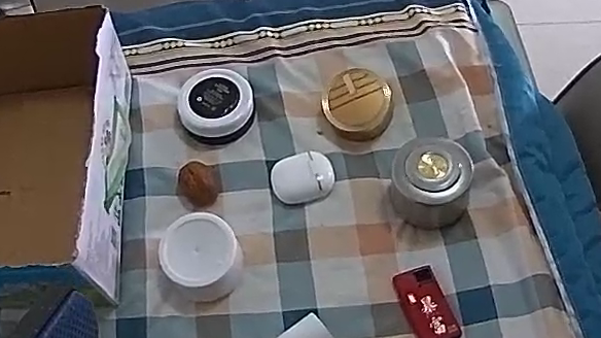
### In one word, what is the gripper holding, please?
Nothing

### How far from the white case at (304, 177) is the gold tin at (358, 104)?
85 mm

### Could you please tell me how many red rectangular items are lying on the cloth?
Just one

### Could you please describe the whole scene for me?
Several small items, including round jars and tins, a glossy white case, a brown walnut-like object and a red rectangular item, are spread out on a checked cloth. An open cardboard box stands on the left. The cloth has a blue border and a striped decorative band near the top.

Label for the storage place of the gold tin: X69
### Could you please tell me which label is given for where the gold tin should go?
X69

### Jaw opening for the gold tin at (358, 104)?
67 mm

